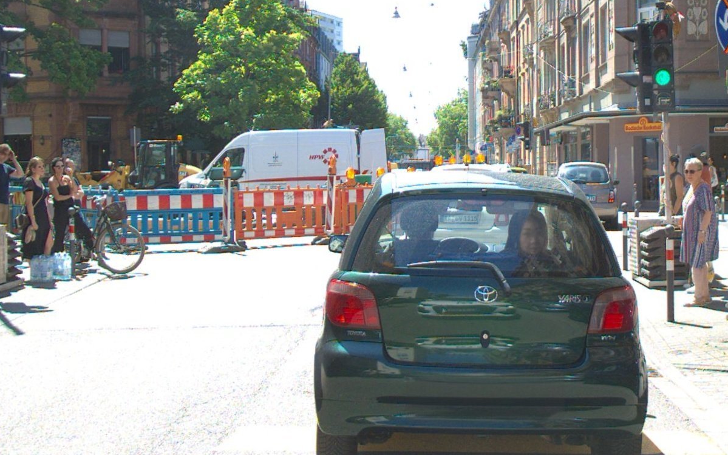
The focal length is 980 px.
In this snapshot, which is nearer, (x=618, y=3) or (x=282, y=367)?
(x=282, y=367)

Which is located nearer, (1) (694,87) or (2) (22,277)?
(2) (22,277)

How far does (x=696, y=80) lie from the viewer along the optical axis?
1259 inches

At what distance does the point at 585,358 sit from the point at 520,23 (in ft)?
220

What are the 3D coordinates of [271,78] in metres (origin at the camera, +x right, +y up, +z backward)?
(-4.08, 6.23, -43.37)

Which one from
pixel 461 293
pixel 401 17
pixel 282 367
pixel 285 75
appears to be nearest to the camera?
pixel 461 293

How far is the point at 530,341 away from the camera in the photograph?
437 cm

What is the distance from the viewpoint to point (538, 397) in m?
4.31

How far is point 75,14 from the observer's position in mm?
43935

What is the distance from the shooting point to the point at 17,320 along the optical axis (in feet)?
35.5

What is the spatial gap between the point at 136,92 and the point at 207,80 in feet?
25.3

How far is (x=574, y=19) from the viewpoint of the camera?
42.5 meters

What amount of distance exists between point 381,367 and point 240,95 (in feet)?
126

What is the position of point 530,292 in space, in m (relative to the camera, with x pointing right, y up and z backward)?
(0.77, -0.29, -4.49)

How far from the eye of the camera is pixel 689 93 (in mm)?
32003

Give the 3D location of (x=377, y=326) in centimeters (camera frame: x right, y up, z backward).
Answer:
(6, -44, -457)

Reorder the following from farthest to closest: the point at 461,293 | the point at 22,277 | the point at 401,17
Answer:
the point at 401,17 > the point at 22,277 > the point at 461,293

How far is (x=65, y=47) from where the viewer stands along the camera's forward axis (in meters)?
39.6

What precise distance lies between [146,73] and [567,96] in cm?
1869

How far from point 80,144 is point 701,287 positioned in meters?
38.5

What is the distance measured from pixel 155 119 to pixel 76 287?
30.2 meters

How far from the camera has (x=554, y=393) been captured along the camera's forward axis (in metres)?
4.27

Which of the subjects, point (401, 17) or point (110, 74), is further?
point (401, 17)
